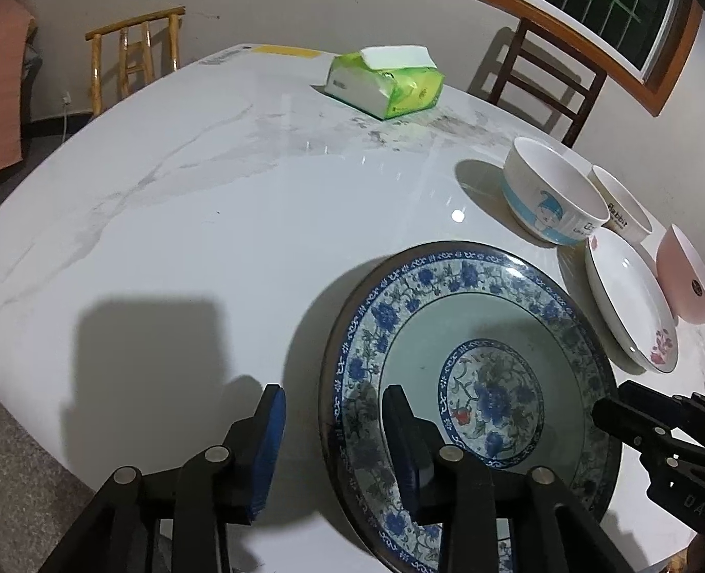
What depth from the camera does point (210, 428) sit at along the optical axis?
126mm

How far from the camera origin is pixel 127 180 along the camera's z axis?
0.211 metres

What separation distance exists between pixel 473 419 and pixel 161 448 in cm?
15.5

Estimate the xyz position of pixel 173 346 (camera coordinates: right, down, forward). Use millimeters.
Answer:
(-93, 30, 145)

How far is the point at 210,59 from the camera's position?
428 millimetres

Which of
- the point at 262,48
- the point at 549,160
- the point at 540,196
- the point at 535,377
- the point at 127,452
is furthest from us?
the point at 262,48

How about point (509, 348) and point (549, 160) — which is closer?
point (509, 348)

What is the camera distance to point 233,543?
0.320 feet

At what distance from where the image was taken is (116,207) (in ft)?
0.631

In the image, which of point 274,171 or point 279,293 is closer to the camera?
point 279,293

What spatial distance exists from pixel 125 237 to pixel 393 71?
12.62 inches

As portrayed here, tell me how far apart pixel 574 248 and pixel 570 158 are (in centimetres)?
33.1

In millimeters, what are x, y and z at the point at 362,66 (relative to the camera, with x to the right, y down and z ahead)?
(15, -249, 296)

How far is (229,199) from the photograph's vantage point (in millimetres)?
213

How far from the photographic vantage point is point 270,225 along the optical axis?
204mm

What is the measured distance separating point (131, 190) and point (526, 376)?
315mm

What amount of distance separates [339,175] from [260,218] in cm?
8.1

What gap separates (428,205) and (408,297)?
116mm

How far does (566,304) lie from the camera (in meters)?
0.184

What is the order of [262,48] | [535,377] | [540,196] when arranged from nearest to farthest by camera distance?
[535,377]
[540,196]
[262,48]

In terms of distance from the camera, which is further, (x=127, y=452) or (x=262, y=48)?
(x=262, y=48)

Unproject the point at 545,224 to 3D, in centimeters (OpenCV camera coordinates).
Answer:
(16.3, -5.5, 23.0)

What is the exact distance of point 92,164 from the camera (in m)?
0.220
